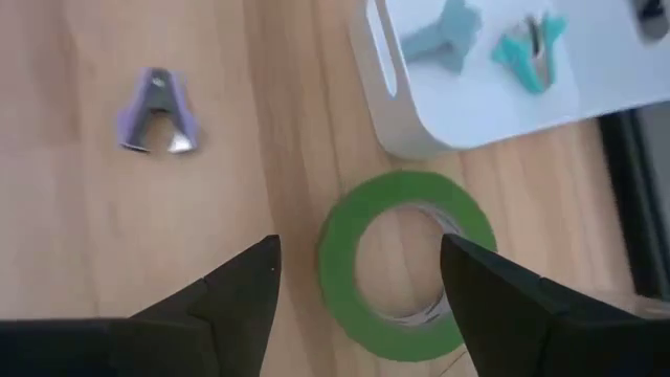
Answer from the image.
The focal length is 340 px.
<question>Find the green tape roll and give the pixel. (Use "missing" if it's out of view.)</question>
<answer>(x=407, y=261)</answer>
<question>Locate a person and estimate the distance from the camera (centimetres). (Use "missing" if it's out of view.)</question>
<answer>missing</answer>
<question>At which pixel can you see the lilac staple remover, and how far away, in centimetres? (Use "missing" if it's out of view.)</question>
<answer>(x=158, y=110), 21.7 centimetres</answer>
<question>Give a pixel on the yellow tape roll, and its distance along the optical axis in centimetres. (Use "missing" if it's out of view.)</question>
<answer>missing</answer>
<question>Can you tell how far pixel (x=415, y=85) is from the camera (centimetres)? Tell me briefly.</question>
<answer>That's 25.2 centimetres.</answer>
